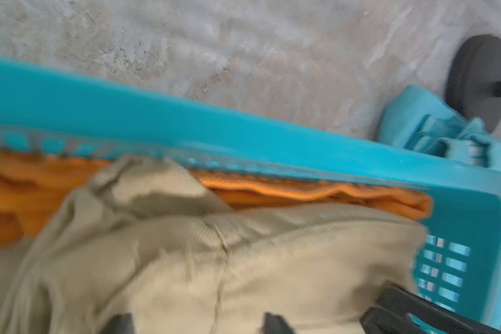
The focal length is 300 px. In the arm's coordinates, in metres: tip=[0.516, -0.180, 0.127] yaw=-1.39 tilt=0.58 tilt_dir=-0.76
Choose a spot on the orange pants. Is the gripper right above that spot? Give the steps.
Orange pants: pixel (8, 190)
Going straight down, the gripper lands at: (181, 282)
Gap right in the picture ≈ -0.058 m
Gap up in the picture ≈ 0.030 m
Picture right, in the arm's axes = (cos(yaw), sin(yaw)) = (cos(-1.39), sin(-1.39)) = (0.180, -0.984)
Picture up, in the arm's axes = (-sin(yaw), cos(yaw)) = (0.984, 0.180)
Move = gap right × picture right + gap up × picture up = -0.058 × (0.180, -0.984) + 0.030 × (0.984, 0.180) = (0.019, 0.062) m
Goal = tip + move = (0.516, -0.180) + (0.019, 0.062) = (0.535, -0.118) m
Distance to move = √(0.019² + 0.062²) = 0.065 m
Lined up (within 0.02 m)? 0.065 ≥ 0.02, so no
